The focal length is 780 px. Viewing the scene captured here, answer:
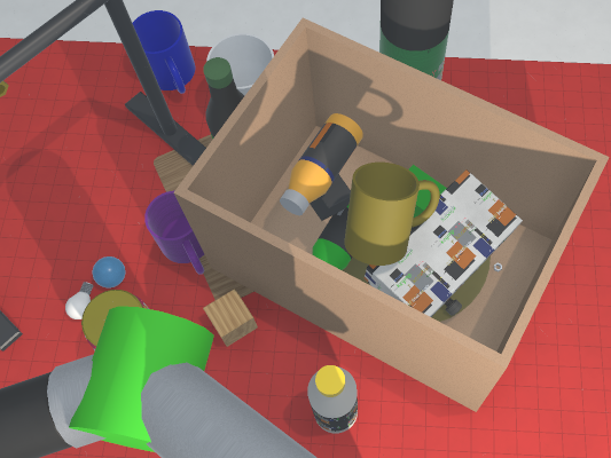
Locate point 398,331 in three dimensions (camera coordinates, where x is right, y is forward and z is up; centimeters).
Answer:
(9.7, 80.7, -10.7)

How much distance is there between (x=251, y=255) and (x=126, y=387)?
0.834 ft

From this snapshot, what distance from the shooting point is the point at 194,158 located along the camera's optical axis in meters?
1.074

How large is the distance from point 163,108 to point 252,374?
366 millimetres

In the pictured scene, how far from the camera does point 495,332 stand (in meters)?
0.954

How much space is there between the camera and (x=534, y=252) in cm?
99.3

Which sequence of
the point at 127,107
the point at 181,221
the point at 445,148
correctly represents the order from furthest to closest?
the point at 127,107 > the point at 181,221 > the point at 445,148

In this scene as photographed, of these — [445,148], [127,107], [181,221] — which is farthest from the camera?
[127,107]

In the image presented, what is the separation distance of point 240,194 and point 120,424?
385 millimetres

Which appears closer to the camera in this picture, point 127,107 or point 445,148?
point 445,148

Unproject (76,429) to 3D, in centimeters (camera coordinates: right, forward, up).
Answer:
(-19.1, 67.0, -16.9)

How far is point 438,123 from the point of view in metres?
0.911

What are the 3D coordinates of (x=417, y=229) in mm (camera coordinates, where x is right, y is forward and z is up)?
(127, 870, -1)

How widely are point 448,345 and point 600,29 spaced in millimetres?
1650

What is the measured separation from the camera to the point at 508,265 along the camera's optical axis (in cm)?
98.9

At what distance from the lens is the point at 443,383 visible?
0.887 meters

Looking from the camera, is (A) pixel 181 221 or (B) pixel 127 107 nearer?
(A) pixel 181 221

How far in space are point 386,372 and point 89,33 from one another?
160.3 centimetres

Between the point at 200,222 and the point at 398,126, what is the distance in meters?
0.283

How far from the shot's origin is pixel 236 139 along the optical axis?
871 mm

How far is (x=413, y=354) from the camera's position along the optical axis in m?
0.852

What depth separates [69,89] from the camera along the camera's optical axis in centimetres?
115.0
